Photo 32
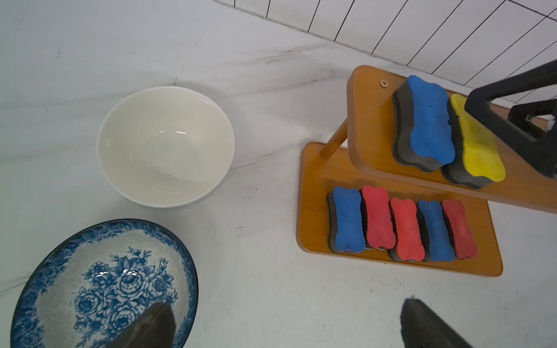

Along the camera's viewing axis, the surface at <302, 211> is 30.4 cm out.
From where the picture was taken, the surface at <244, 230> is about 28.7 cm away.
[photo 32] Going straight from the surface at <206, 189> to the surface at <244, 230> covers 7.5 cm.
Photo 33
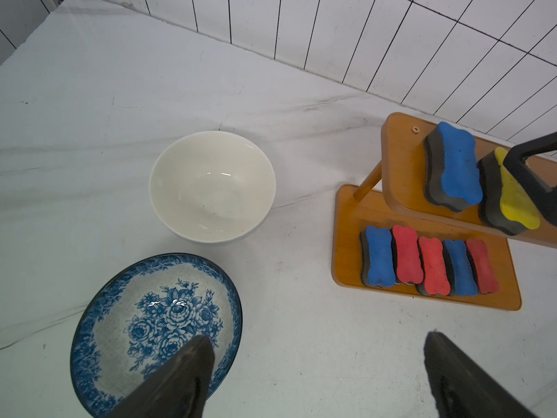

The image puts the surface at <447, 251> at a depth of 28.8 cm.
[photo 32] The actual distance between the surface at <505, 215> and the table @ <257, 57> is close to 44.5 cm.
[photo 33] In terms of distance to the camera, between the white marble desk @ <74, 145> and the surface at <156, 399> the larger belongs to the white marble desk @ <74, 145>.
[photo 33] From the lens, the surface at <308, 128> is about 36.9 cm away.
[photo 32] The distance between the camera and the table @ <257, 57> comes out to 38.1 cm.
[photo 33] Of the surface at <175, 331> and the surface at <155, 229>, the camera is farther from the surface at <155, 229>.
